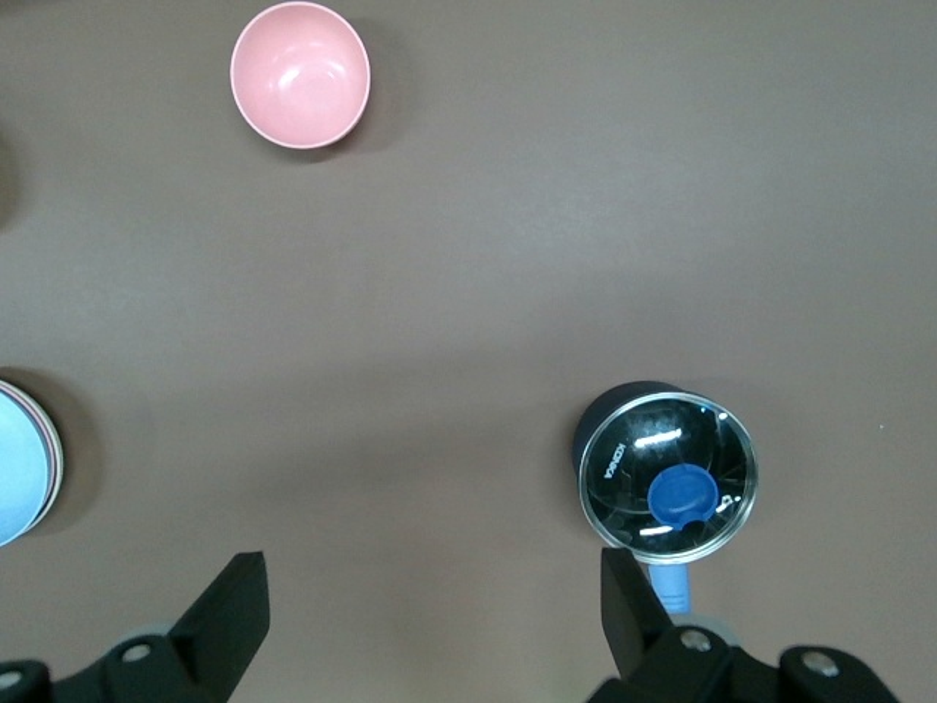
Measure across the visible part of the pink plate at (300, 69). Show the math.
Actual span ~ 13.4 cm
Edge pixels: (230, 75), (369, 75)
Span in pixels = 369 - 230 = 139 px
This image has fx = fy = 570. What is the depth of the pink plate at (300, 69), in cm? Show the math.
Distance from the camera = focal length * actual span / span in pixels = 570 * 13.4 / 139 = 54.9 cm
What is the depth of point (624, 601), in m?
0.12
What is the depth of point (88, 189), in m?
0.61
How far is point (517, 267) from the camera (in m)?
0.60
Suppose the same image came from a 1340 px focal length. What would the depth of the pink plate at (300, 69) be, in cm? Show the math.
Distance from the camera = focal length * actual span / span in pixels = 1340 * 13.4 / 139 = 129.2 cm
